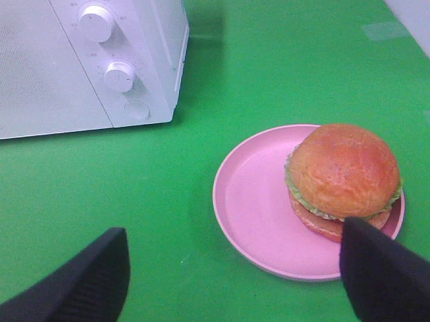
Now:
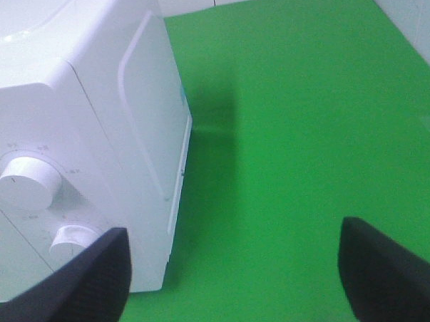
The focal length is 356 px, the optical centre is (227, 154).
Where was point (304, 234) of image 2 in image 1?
[269, 97]
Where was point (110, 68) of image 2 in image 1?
out of view
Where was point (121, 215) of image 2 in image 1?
[148, 56]
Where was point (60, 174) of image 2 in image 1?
[114, 20]
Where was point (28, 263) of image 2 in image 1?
[87, 94]
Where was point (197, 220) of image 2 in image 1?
[194, 91]
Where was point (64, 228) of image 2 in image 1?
[113, 63]
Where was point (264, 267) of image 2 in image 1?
[240, 115]
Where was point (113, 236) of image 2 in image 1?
on the gripper
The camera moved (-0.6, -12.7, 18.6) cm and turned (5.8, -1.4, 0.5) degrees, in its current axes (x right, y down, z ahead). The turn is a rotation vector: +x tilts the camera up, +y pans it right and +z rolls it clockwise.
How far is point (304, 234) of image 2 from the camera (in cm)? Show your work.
In image 1: (269, 97)
Lens distortion: small
Without the rotation = (269, 97) rotated by (-5.8, 1.4, -0.5) degrees = (277, 133)
Disparity in y = 133 - 234 = -101 px
Pixels from centre = 133 - 154 = -21 px
Depth = (focal length * move down - pixels from centre * move ahead) / disparity = (356 * (-12.7) - (-21) * 18.6) / (-101) = (-4521.2 - (-390.6)) / (-101) = -4130.6 / (-101) = 40.9 cm
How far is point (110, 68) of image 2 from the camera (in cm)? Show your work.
In image 1: out of view, so can't triangulate
Depth by eye ≈ 28.0 cm
